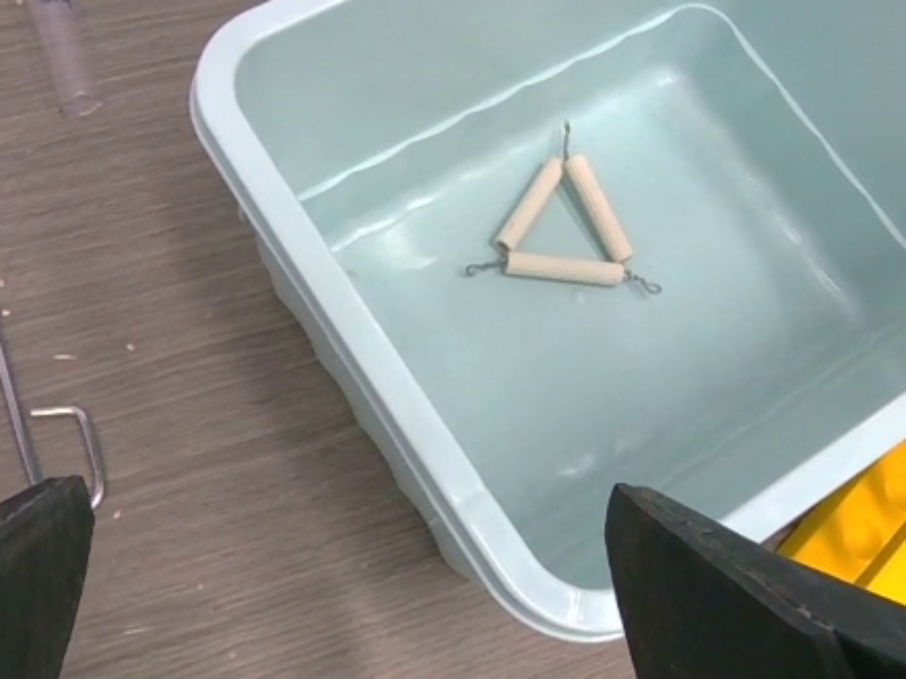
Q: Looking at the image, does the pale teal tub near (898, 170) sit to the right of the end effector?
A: Yes.
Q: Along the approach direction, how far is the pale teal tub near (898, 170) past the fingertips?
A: Close to 0.237 meters.
